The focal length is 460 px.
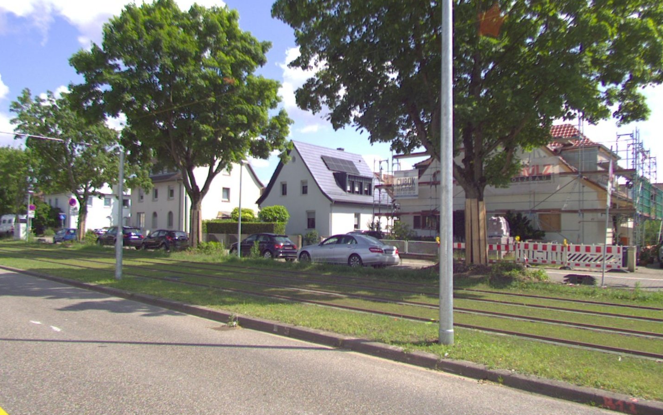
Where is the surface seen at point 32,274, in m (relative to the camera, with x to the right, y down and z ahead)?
(-9.42, 2.06, 14.47)

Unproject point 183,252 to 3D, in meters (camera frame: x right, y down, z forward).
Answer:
(-8.44, 2.48, 26.27)

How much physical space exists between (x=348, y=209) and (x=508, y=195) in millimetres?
14773

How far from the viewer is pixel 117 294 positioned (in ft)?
34.1

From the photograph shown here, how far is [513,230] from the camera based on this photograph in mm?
26312

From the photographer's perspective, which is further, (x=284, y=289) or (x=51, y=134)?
(x=51, y=134)

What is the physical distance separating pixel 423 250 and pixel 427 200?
4.18 m

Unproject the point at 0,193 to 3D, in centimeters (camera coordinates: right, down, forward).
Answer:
(-3754, -153, 5222)

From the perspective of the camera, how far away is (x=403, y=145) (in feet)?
68.1

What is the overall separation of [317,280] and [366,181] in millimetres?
28857

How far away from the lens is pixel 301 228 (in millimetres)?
39824

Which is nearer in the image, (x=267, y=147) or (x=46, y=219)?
(x=267, y=147)

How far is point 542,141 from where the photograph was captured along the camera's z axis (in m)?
17.5

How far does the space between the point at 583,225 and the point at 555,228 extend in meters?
1.53

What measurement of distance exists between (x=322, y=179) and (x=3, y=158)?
33947mm

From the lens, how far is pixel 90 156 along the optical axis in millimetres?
34268

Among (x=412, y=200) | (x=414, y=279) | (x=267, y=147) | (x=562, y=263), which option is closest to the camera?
(x=414, y=279)

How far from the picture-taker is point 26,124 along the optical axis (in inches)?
1394

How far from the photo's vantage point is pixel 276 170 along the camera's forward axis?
41.9 m

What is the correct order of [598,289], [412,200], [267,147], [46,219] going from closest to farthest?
[598,289]
[267,147]
[412,200]
[46,219]

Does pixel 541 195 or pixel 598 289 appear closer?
pixel 598 289

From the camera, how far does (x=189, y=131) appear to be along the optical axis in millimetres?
27386

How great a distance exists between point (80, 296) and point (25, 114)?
31636mm
